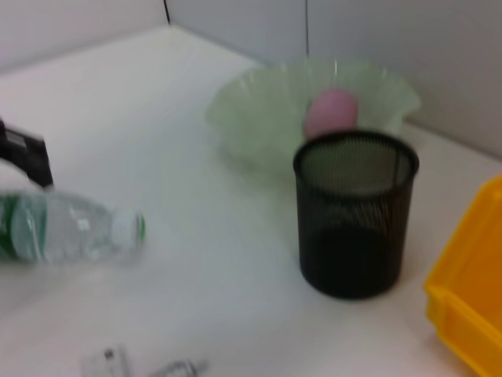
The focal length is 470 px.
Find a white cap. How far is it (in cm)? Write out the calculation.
Position in the image: (128, 223)
Endpoints: (127, 210), (127, 248)
Apparent span = 248 - 210 = 38 px
True span ≈ 3.1 cm
Distance from the camera = focal length · true span / apparent span = 470 · 3.1 / 38 = 38.3 cm
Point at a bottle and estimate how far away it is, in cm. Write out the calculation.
Position in the image: (52, 227)
Endpoints: (72, 195), (72, 260)
Apparent span = 260 - 195 = 65 px
True span ≈ 6.0 cm
Distance from the camera = focal length · true span / apparent span = 470 · 6.0 / 65 = 43.4 cm
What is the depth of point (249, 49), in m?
0.750
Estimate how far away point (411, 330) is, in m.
0.333
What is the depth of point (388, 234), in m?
0.326
